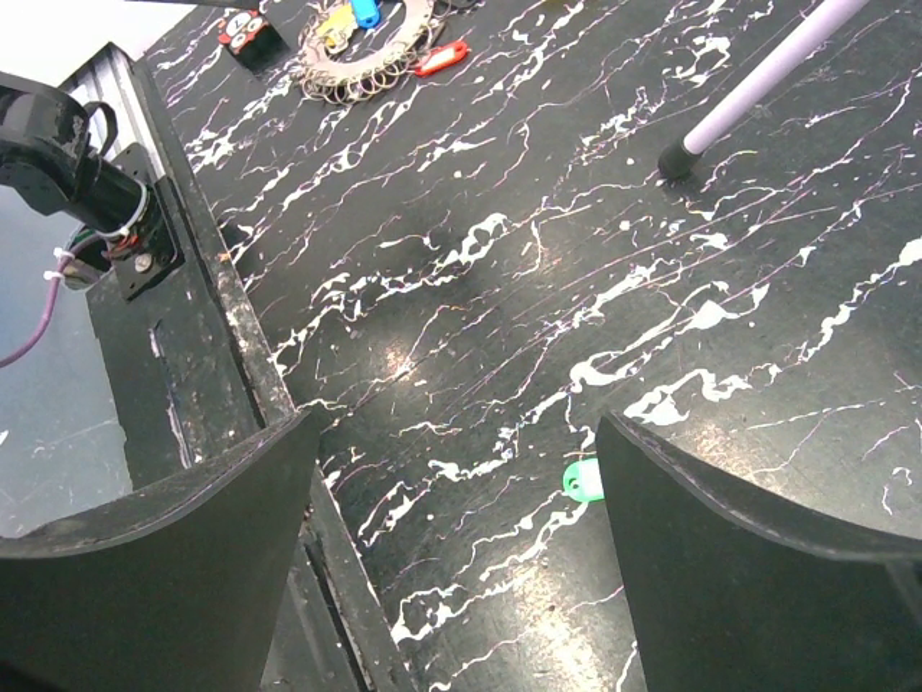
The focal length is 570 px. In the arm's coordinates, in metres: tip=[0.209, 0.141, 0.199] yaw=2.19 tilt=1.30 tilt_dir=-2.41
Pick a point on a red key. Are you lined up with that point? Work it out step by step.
Red key: pixel (447, 56)
Where the gripper would land if lowered straight down: (581, 515)
Gap right in the picture ≈ -0.079 m
Gap up in the picture ≈ 0.373 m
Picture right, in the arm's axes = (cos(yaw), sin(yaw)) = (cos(2.19), sin(2.19)) = (-0.580, 0.814)
Picture up, in the arm's axes = (-sin(yaw), cos(yaw)) = (-0.814, -0.580)
Move = gap right × picture right + gap up × picture up = -0.079 × (-0.580, 0.814) + 0.373 × (-0.814, -0.580) = (-0.258, -0.281) m
Goal = tip + move = (0.209, 0.141) + (-0.258, -0.281) = (-0.049, -0.140) m
Distance to move = √((-0.258)² + (-0.281)²) = 0.381 m
Lined up (within 0.02 m)? 0.381 ≥ 0.02, so no
